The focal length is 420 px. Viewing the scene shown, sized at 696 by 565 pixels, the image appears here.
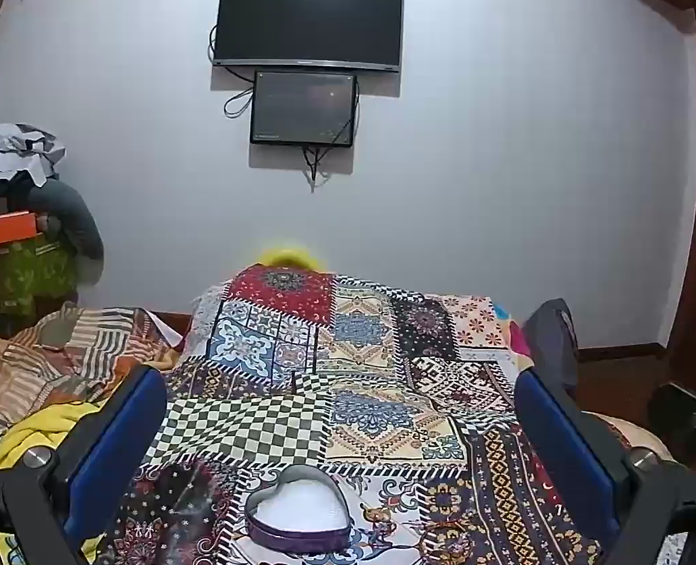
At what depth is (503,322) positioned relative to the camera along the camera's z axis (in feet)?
3.283

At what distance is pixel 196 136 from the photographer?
1535mm

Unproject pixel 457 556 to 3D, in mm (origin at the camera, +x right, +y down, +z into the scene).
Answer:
(108, 273, 335)

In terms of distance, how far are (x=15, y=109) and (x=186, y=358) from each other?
70.04 inches

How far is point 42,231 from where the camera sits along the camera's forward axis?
1.321 metres

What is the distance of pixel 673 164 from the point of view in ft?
5.362

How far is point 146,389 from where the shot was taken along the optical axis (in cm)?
10.0

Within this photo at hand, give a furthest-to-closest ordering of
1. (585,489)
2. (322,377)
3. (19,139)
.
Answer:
(19,139)
(322,377)
(585,489)

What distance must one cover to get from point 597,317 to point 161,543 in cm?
213.4

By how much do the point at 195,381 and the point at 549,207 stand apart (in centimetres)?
162.1

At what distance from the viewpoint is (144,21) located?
136.4 cm

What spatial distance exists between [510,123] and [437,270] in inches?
27.94

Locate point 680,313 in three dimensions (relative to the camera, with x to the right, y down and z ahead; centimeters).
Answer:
(183.3, 21.3, 173.8)

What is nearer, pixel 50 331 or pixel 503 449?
pixel 503 449

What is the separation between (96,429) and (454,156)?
1.695 m

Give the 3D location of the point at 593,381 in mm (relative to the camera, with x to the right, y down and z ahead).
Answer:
(1216, 509, 1761)

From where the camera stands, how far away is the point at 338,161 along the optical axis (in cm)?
159.6

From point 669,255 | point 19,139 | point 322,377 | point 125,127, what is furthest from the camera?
point 669,255

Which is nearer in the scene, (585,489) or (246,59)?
(585,489)

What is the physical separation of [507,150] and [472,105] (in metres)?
0.240

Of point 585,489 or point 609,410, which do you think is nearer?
point 585,489

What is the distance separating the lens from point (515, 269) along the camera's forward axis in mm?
1764

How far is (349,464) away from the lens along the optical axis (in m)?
0.446
